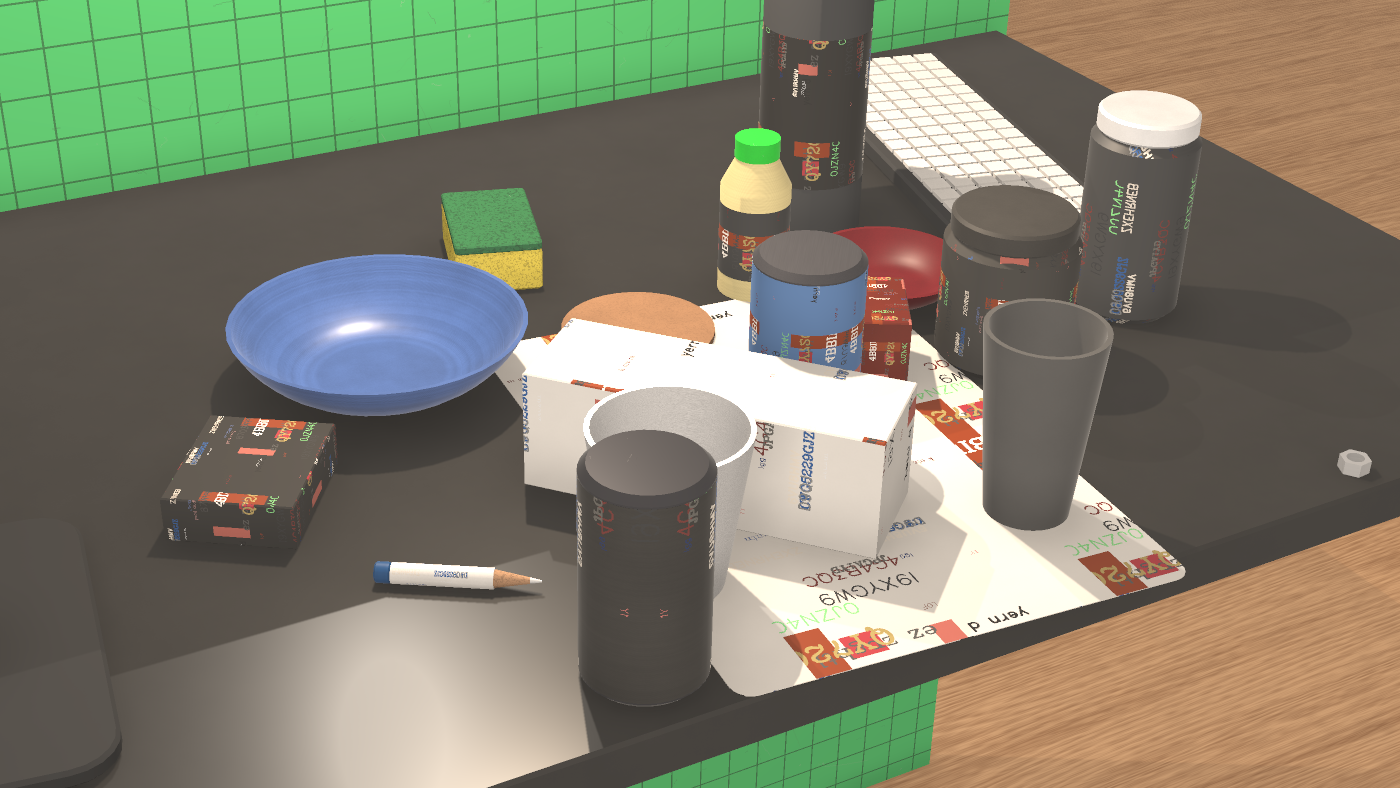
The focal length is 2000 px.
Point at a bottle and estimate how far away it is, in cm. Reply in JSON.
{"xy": [750, 207], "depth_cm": 130.5}
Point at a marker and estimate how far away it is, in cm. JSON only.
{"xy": [446, 575], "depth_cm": 104.3}
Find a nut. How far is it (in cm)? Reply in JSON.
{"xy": [1354, 463], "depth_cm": 116.3}
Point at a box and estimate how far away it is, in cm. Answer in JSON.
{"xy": [798, 409], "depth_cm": 107.3}
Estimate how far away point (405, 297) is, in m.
1.29
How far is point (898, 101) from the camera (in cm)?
161.5
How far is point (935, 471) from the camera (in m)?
1.16
